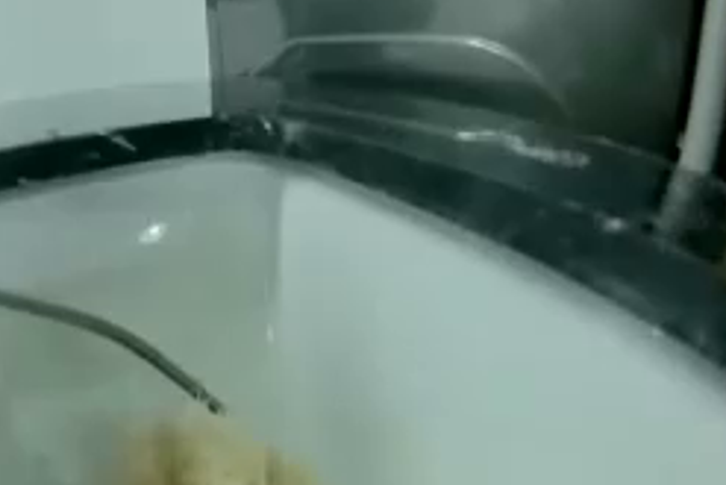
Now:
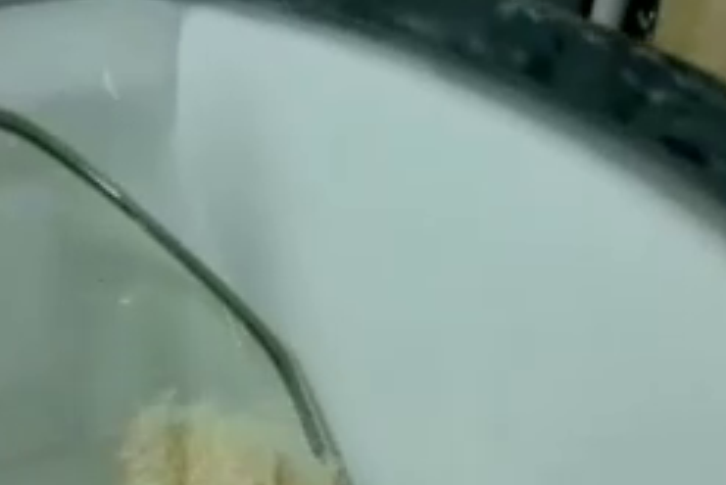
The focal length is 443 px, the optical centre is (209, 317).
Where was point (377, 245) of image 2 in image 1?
out of view
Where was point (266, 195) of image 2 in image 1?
[393, 408]
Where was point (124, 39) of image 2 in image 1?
[222, 214]
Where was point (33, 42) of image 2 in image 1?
[124, 222]
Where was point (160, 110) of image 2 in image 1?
[261, 289]
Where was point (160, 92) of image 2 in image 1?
[261, 269]
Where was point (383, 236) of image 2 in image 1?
out of view
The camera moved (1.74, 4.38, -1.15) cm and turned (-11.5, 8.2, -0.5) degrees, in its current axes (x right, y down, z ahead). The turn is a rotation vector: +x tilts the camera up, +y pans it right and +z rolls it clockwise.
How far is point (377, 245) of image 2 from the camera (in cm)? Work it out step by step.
Same point in image 1: out of view, so can't triangulate
Depth ≈ 11.6 cm
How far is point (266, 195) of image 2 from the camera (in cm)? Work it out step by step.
Same point in image 1: (393, 408)
Lens distortion: too large to triangulate
Depth ≈ 15.0 cm
